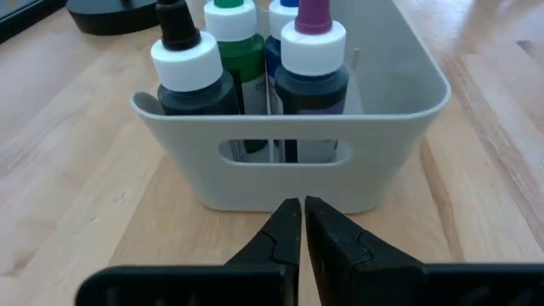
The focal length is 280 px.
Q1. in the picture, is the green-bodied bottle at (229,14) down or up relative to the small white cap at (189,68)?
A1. up

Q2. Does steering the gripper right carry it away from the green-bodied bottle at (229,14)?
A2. yes

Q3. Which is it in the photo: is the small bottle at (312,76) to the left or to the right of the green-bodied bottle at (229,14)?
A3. right

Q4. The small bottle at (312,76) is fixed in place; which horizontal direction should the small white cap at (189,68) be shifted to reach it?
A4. right

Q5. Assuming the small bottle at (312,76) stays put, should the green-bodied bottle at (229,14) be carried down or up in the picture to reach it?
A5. down

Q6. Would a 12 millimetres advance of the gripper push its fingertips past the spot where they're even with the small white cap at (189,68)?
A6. no

